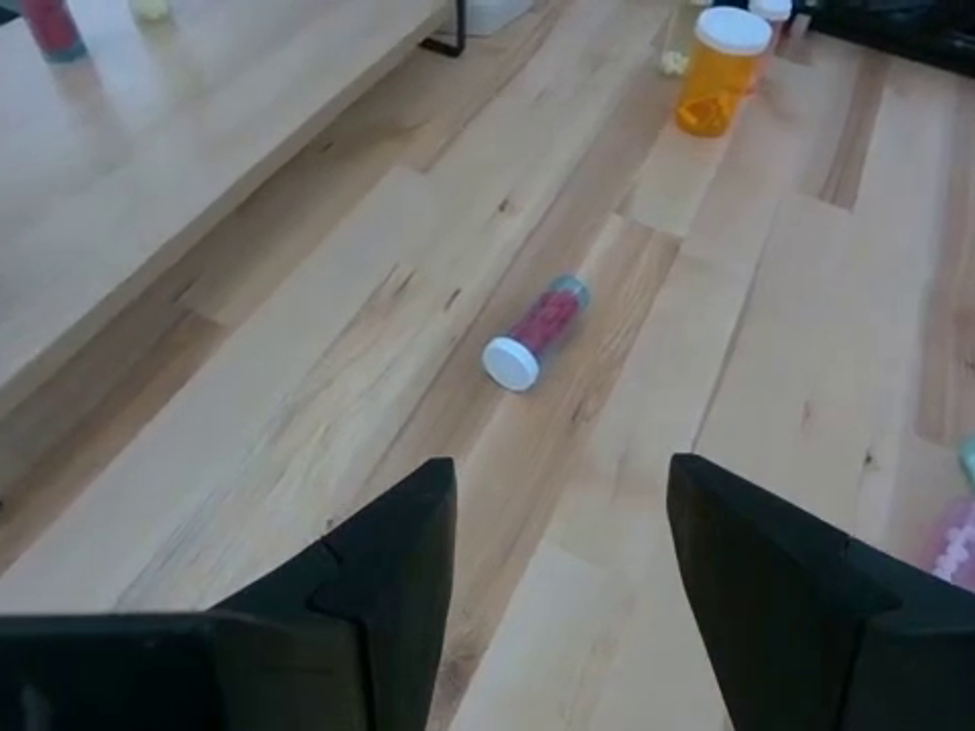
> What translation, sideways and vertical only, points the jaws at the pink bottle near (x=971, y=526) in mm?
right by 190, down by 102
> Where is the red vial near (x=516, y=352) left-right relative to the gripper fingers, and how far in mm?
left by 4
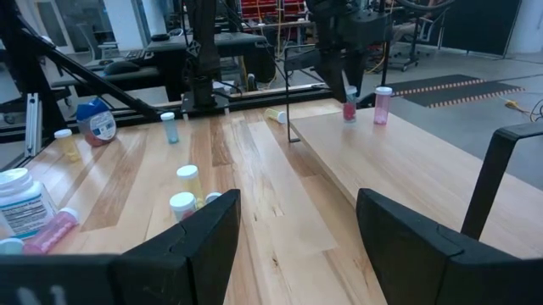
> Where is the pink bottle near (x=383, y=91) left-right relative to the gripper fingers, and how far in mm?
right by 172
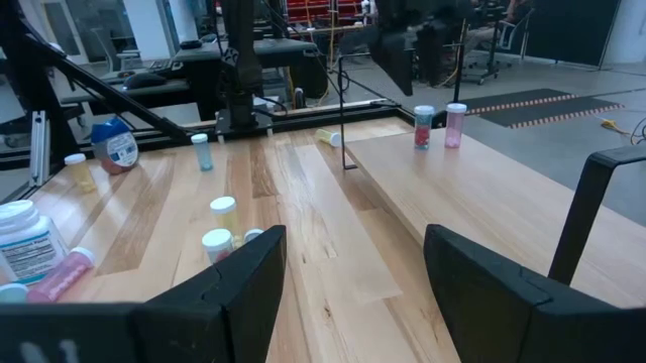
> Where is the pink bottle near (x=456, y=109) left-right relative to the gripper fingers, and how far in mm?
right by 173
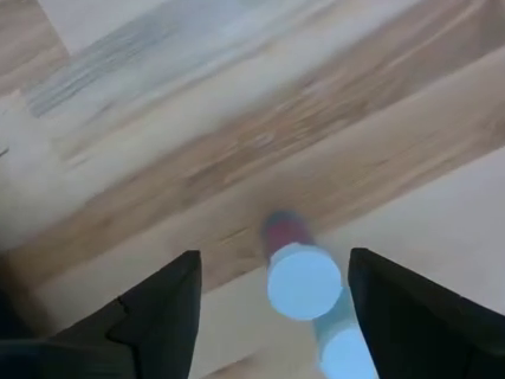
> Where is the white cap near (x=303, y=271) left-right relative to the gripper fingers, and how far in mm?
right by 12
